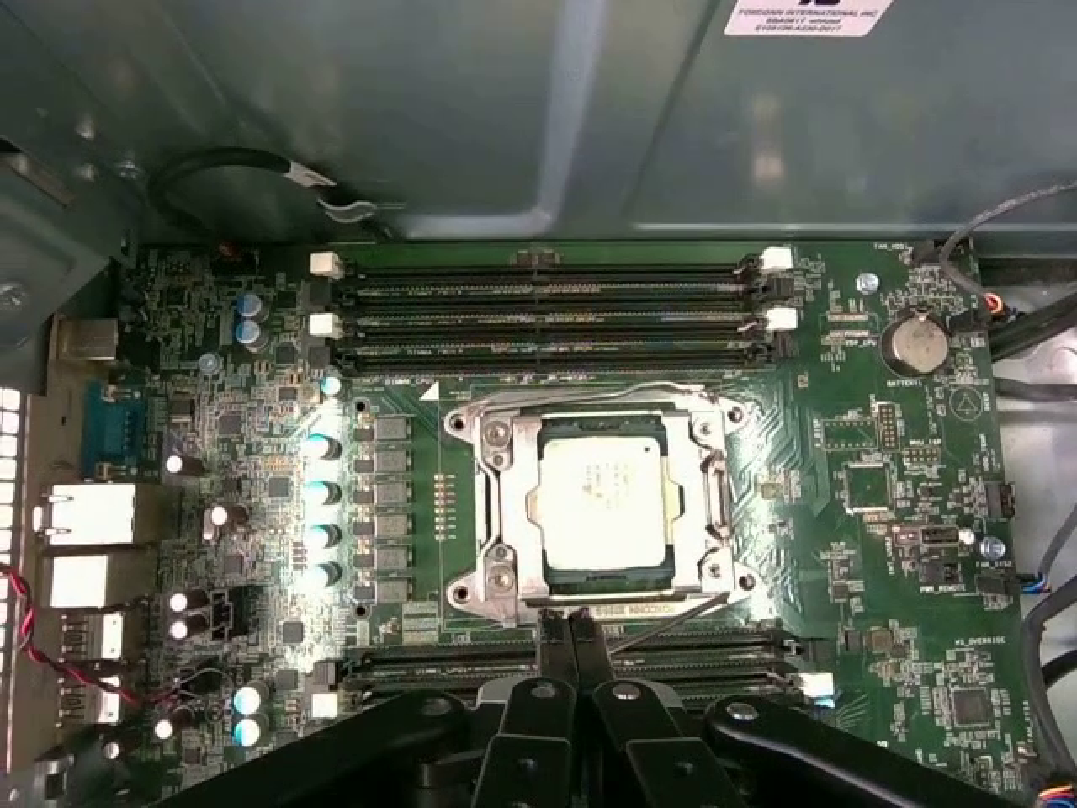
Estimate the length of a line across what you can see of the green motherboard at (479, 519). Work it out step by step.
True span ≈ 28.2 cm
Edge pixels: (175, 519), (1007, 519)
Apparent span = 1007 - 175 = 832 px
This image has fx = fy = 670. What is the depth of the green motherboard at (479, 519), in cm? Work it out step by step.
Depth = focal length × true span / apparent span = 670 × 28.2 / 832 = 22.7 cm
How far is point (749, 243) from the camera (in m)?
0.239
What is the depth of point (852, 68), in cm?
14.8
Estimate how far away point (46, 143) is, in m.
0.154
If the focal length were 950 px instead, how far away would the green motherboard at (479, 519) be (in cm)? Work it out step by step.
Depth = focal length × true span / apparent span = 950 × 28.2 / 832 = 32.2 cm
